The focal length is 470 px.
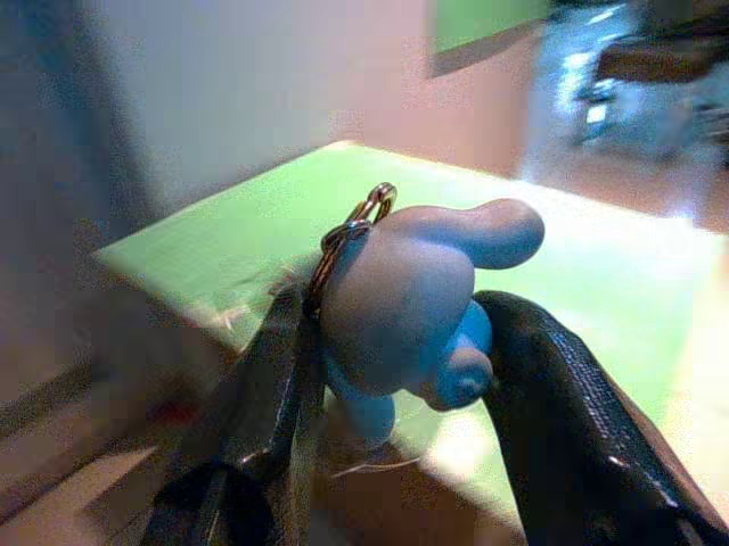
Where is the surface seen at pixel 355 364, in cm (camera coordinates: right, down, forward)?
(-0.2, 1.7, 8.2)

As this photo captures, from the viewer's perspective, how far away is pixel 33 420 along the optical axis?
29.87 inches

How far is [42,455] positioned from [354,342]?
945 mm

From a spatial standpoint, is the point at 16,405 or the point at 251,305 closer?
the point at 251,305

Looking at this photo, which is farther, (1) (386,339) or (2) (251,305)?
(2) (251,305)

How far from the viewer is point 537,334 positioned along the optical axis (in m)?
0.076

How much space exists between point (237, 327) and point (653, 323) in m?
0.388

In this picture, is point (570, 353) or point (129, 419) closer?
point (570, 353)

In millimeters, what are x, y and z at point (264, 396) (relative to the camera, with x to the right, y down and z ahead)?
(-14, 18, 64)

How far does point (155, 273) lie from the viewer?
53.4 cm

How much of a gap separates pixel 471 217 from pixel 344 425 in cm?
5.0

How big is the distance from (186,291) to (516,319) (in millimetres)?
475

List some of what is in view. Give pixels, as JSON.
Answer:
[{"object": "metal ring", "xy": [354, 232]}]

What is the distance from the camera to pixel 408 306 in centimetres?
7.7

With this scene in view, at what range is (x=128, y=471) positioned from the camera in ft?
2.809

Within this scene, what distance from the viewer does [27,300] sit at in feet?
2.366

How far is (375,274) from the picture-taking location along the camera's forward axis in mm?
79

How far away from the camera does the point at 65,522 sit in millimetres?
794
